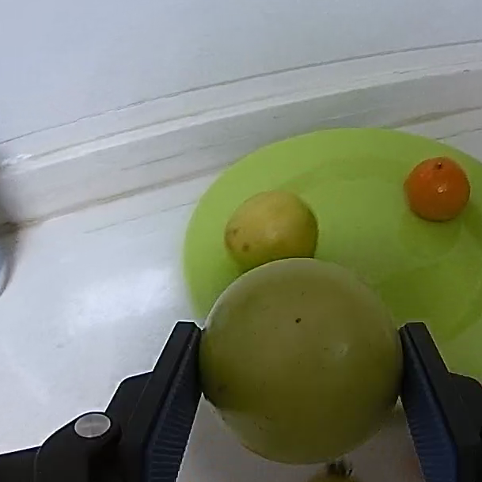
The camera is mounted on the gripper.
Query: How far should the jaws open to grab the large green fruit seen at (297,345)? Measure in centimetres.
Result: 4.3 cm
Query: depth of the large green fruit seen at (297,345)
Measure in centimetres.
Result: 9.3 cm
